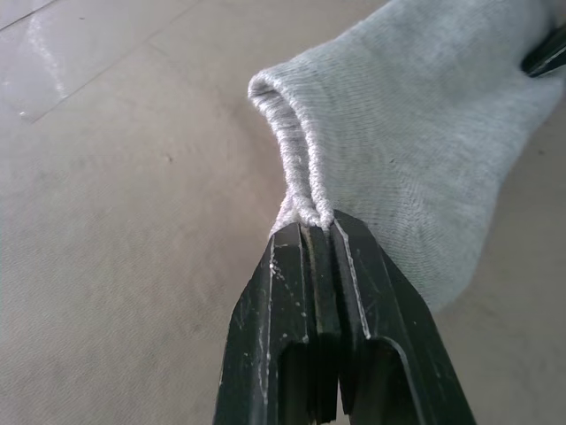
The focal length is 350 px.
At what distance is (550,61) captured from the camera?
151mm

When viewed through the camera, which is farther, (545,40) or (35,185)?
(545,40)

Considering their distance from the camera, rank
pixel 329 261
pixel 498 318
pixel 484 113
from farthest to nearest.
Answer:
1. pixel 484 113
2. pixel 498 318
3. pixel 329 261

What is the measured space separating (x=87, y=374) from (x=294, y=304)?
6.0cm

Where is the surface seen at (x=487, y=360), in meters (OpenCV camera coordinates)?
(0.055, 0.041, 0.093)

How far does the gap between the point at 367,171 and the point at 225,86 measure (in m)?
0.062

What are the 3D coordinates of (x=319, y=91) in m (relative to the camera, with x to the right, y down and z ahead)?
(0.011, -0.035, 0.103)

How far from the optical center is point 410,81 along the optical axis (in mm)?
127

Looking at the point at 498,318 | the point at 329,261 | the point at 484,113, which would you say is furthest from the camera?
the point at 484,113

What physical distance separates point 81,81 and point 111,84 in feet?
0.035

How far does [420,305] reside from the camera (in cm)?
6.3

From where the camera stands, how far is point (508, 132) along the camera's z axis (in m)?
0.128

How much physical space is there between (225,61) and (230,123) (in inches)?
1.26

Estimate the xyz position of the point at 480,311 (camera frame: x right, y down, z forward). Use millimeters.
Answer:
(56, 29, 99)

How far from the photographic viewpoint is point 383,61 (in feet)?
0.395

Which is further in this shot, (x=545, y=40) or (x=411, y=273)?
(x=545, y=40)

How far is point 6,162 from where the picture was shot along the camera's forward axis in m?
0.107

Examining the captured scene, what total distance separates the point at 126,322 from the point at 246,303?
0.045 meters

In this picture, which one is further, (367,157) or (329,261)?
(367,157)

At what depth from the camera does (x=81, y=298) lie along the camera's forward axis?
0.301 feet

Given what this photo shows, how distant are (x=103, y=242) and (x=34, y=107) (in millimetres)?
58

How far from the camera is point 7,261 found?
0.308 feet

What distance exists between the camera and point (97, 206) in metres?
0.104
